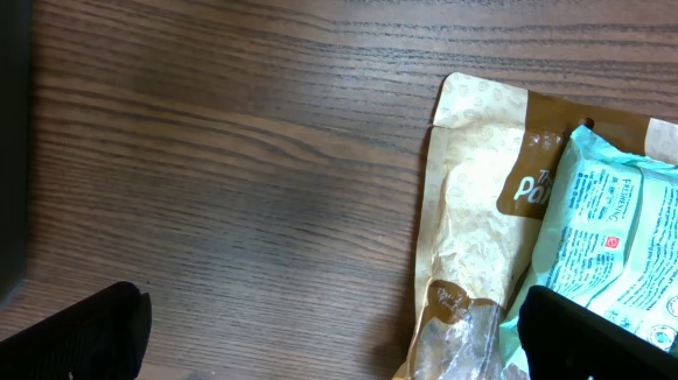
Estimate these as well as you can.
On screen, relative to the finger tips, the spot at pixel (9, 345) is lower.
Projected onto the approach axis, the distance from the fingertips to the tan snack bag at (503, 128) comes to 10.7 cm.
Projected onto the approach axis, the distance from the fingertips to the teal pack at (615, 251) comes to 7.0 cm.
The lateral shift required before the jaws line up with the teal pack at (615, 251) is 13.6 cm right.
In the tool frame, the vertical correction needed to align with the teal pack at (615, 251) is 3.8 cm down.
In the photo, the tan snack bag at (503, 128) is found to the right of the gripper.
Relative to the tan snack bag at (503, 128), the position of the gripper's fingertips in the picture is lower.
